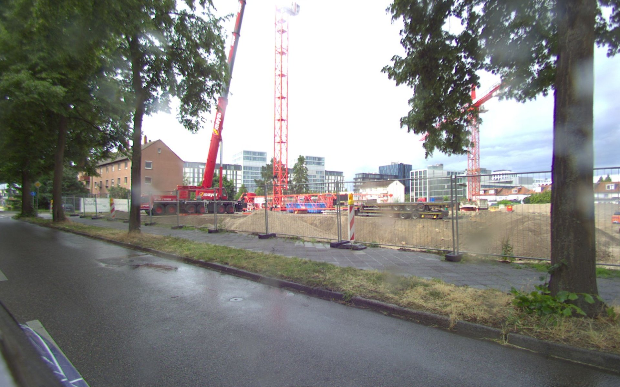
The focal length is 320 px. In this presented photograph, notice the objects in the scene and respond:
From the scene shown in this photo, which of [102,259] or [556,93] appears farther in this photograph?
[102,259]

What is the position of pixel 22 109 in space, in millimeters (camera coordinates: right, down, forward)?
(-14999, -4294, 17100)

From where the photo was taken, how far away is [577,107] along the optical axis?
3.70m

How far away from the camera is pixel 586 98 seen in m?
3.68

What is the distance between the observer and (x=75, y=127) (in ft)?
84.4

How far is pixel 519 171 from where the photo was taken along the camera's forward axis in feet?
22.5

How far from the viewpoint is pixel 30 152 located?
1067 inches

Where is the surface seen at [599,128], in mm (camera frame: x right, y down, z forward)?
(3364, -713, 3680)

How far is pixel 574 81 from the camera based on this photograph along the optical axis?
12.3ft

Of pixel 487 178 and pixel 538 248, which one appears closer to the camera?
pixel 487 178

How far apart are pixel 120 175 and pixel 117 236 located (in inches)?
2127

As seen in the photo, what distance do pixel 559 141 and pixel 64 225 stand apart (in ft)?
78.4

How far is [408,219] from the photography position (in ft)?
118

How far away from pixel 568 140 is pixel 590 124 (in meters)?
0.26

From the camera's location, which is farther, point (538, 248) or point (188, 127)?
point (538, 248)

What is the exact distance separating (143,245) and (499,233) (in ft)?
87.8

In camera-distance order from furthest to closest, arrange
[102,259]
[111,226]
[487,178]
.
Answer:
[111,226] → [102,259] → [487,178]

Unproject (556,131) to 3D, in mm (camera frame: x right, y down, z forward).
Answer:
(3059, -720, 3921)

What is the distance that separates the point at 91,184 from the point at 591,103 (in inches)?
3278

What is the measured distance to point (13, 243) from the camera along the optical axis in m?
11.6

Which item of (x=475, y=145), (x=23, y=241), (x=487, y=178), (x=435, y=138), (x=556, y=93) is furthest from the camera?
(x=23, y=241)

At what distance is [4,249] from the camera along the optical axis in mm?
10352

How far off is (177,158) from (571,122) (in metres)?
64.9
